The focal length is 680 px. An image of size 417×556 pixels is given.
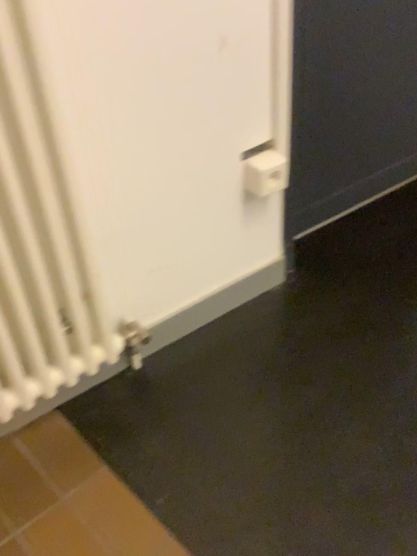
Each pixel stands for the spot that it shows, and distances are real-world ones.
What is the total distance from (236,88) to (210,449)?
2.32ft

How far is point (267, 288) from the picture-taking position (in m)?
1.67

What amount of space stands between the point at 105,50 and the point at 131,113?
0.13 meters

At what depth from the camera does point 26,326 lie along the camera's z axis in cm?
121

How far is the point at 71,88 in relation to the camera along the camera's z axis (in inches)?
43.7

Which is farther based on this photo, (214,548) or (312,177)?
(312,177)

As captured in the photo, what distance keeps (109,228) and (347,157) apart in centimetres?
78

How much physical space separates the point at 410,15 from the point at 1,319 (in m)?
1.21

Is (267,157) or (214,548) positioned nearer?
(214,548)

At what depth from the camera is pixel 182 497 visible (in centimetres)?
126

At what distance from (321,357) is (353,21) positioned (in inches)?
30.2

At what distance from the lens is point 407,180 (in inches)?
78.6

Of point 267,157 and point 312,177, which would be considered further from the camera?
point 312,177

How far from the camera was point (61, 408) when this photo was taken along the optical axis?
1451mm

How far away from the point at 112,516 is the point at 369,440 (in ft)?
1.69

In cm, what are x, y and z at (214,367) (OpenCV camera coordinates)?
(1, 20, 150)

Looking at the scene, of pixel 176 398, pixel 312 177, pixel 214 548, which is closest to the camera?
pixel 214 548

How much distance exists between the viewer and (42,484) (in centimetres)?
130

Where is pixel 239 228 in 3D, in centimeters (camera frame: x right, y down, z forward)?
(7, -11, 153)

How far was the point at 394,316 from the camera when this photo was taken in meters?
1.58

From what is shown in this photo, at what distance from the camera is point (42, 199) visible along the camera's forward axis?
3.58ft

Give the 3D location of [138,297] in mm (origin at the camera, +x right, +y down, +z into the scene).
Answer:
(-152, 42, 1455)

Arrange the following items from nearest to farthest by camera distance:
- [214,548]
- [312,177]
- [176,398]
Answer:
[214,548], [176,398], [312,177]
